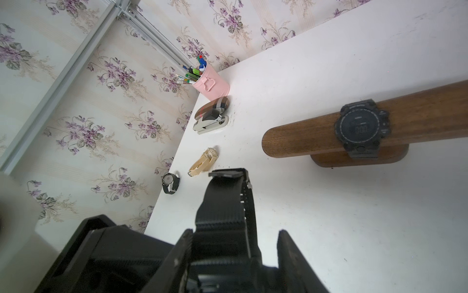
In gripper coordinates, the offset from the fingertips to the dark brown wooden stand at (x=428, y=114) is eight inches to the right, two inches up and four inches forward.
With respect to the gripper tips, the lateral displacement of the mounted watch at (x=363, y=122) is six inches to the right.
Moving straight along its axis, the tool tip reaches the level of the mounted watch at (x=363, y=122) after five inches.
